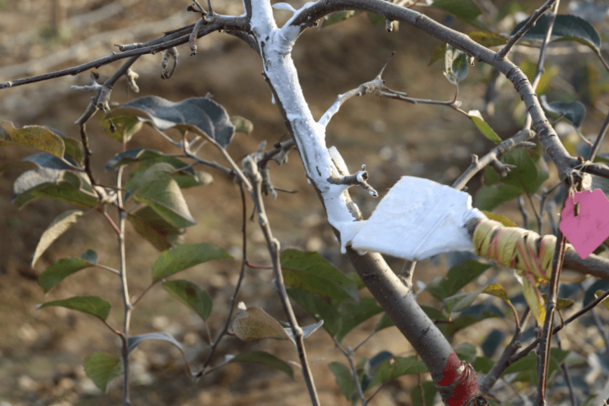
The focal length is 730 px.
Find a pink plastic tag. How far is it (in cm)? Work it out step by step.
Location: (588, 221)
Edge pixels: (578, 254), (598, 189)
Size in the image = sqrt((598 - 578)**2 + (254 - 189)**2) = 68 px
Physical size ~ 5.0 cm
Distance = focal length * physical size / size in the image = 730 * 5.0 / 68 = 53.7 cm
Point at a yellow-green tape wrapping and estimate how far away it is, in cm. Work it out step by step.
Location: (518, 256)
Edge pixels: (483, 217), (544, 313)
Size in the image = sqrt((544 - 483)**2 + (313 - 217)**2) = 114 px
Physical size ~ 9.0 cm
Distance = focal length * physical size / size in the image = 730 * 9.0 / 114 = 57.6 cm
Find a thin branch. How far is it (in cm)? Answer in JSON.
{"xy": [453, 41], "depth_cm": 64.8}
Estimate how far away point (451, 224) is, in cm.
61.4
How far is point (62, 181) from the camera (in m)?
0.96
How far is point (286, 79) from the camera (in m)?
0.76
